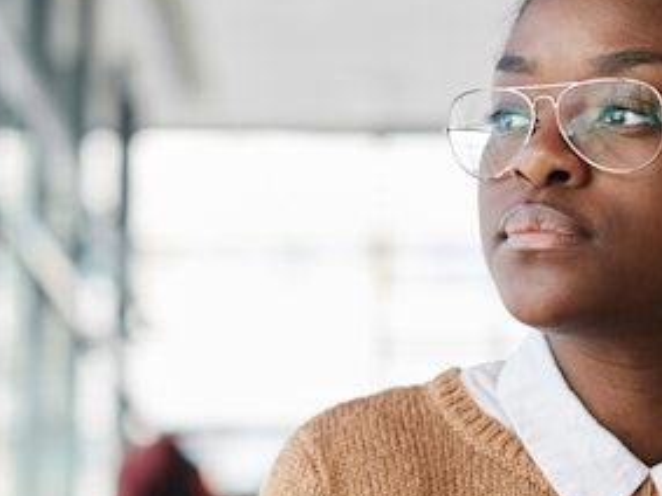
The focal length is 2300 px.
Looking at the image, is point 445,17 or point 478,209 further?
point 445,17

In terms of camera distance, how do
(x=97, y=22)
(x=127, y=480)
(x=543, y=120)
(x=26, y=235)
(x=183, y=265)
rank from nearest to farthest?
(x=543, y=120)
(x=127, y=480)
(x=26, y=235)
(x=97, y=22)
(x=183, y=265)

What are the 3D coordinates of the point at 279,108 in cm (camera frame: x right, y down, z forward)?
(-29, -79, 1305)

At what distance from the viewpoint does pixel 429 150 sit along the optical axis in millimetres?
13310

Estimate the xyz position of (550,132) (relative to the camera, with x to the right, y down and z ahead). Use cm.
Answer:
(12, -6, 126)

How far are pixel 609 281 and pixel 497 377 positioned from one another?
14 centimetres

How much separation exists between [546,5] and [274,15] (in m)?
9.82

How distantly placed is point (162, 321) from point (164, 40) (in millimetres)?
2769

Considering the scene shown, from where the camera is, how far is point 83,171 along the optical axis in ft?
36.6

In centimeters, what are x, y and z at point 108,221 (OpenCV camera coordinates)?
(-116, -14, 1218)

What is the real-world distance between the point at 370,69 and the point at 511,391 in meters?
10.7

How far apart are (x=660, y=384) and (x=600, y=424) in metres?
0.05

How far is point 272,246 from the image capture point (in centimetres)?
1362

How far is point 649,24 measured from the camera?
129cm

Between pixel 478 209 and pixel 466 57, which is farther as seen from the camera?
pixel 466 57

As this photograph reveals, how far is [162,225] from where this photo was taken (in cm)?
1345

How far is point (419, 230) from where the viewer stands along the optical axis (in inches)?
535

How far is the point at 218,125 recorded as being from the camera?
13.5 m

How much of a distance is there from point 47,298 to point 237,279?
12.1ft

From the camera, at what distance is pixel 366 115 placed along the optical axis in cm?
1310

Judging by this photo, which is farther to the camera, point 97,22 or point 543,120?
point 97,22

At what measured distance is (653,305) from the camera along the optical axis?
4.24 feet

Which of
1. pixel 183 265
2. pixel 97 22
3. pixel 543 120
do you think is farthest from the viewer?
pixel 183 265
